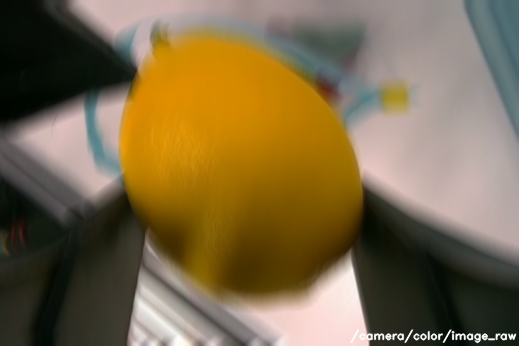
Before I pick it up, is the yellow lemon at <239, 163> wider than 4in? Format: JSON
{"result": false}
